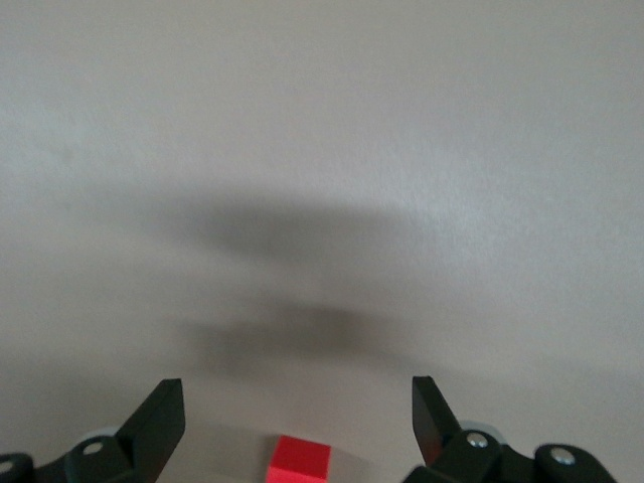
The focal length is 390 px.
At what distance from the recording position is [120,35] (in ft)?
0.830

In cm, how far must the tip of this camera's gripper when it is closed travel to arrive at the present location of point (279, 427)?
11.9

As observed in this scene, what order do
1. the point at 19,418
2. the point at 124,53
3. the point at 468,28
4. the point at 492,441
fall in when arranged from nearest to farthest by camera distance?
the point at 492,441 → the point at 468,28 → the point at 124,53 → the point at 19,418

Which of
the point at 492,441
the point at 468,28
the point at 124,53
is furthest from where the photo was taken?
the point at 124,53

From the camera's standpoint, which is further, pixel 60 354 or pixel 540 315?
pixel 60 354

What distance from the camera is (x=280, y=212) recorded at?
0.252 metres

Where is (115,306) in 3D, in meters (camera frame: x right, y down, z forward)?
(-0.144, 0.044, 0.267)

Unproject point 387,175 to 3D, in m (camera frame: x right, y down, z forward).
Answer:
(0.040, -0.042, 0.243)

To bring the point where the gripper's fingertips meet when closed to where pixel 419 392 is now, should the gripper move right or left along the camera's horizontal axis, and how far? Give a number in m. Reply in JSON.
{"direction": "right", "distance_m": 0.044}

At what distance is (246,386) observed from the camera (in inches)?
10.32

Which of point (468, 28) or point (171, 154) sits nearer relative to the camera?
point (468, 28)

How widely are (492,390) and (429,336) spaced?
0.053 m

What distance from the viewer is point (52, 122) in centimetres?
26.1

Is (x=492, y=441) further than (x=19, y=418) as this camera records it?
No

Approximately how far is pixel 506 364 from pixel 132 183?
0.271 meters

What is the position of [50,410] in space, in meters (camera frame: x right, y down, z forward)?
(-0.196, 0.120, 0.276)

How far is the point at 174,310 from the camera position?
0.863 ft

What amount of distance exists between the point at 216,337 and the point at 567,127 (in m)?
0.257

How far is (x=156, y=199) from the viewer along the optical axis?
0.849 feet

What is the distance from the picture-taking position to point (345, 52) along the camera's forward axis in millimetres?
240

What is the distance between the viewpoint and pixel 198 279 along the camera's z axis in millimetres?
260

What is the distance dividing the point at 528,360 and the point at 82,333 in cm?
30.0

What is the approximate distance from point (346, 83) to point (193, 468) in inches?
11.00

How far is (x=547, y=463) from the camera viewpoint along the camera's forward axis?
0.093 m

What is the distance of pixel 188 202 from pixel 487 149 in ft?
0.632

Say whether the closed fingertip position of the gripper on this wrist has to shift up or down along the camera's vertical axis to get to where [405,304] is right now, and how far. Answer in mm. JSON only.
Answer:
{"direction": "up", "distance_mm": 21}

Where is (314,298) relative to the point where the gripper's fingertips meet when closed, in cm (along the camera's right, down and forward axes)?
(0.4, -2.4, 9.0)
